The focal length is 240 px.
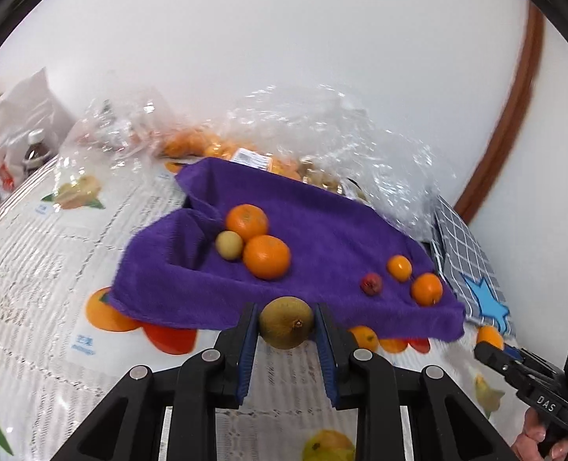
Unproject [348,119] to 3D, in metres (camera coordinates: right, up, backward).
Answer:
(0.125, 0.221, -0.431)

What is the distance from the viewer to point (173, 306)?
0.454ft

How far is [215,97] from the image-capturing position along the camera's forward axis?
40.2 cm

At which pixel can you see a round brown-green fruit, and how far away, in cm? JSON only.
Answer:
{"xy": [286, 325], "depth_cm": 10.2}

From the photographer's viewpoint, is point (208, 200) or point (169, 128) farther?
point (169, 128)

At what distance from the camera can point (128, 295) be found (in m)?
0.130

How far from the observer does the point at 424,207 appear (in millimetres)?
385

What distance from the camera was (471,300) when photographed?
29.7cm

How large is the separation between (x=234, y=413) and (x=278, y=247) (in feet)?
0.439

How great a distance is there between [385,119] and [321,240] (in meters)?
0.367

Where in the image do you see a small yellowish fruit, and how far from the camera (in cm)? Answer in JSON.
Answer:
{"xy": [229, 244], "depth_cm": 20.0}

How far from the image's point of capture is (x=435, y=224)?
42.6cm

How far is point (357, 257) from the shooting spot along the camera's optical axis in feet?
0.965

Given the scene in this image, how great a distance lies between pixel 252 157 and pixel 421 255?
0.995 ft

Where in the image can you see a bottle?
[36,152]

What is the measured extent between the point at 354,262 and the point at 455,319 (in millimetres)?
149

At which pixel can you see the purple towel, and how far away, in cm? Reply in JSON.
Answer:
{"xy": [329, 227], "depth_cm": 33.2}

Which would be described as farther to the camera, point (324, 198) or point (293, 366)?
point (324, 198)

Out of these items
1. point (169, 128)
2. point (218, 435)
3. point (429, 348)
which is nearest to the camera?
point (218, 435)

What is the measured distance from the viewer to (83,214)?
0.592 ft

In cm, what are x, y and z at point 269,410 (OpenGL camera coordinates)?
(-0.9, -11.1, -11.9)

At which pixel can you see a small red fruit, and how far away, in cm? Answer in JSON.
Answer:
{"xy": [371, 284], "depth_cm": 23.6}
